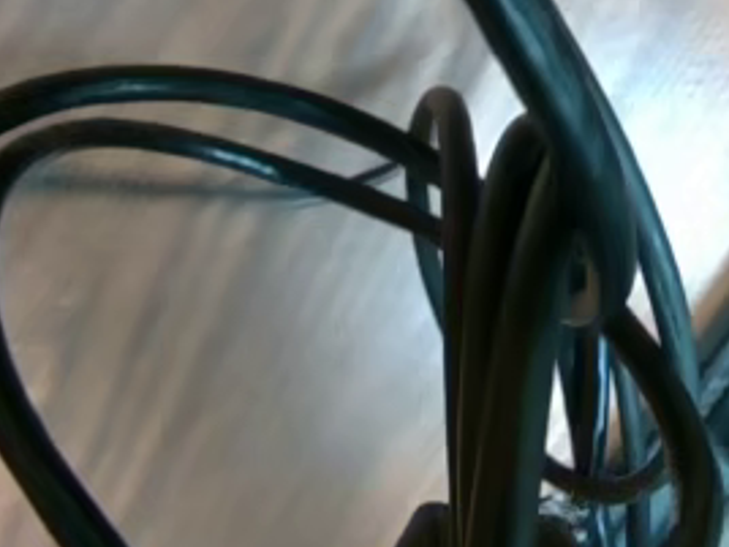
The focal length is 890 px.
Comparing pixel [121, 235] with pixel [278, 488], the object at greater depth is pixel [278, 488].
Comparing pixel [216, 469] with pixel [333, 72], the object at greater depth is pixel [216, 469].
Comparing pixel [308, 142] with pixel [368, 542], the object at greater depth is pixel [368, 542].
The depth at pixel [126, 387] is thirty centimetres.
The distance of pixel [308, 142] from pixel [121, 235] is about six centimetres.
